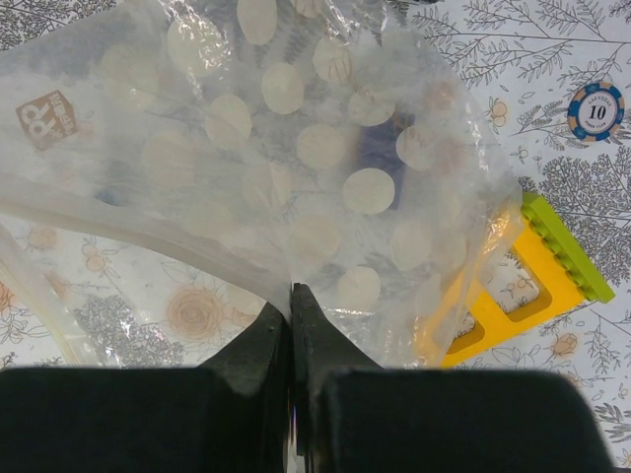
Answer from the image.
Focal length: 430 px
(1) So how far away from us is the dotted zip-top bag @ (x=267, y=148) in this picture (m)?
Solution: about 0.288 meters
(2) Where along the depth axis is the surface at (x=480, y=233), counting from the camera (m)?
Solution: about 0.313 meters
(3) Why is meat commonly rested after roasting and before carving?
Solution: Resting helps the meat retain its juices when it is carved.
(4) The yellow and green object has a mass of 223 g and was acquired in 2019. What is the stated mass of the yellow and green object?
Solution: The stated mass of the yellow and green object is 223 g.
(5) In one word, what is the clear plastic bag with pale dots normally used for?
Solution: Storage
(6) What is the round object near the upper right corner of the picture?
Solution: It is a poker chip marked with the number 10.
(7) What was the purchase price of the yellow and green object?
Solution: The purchase price cannot be determined from the photo.
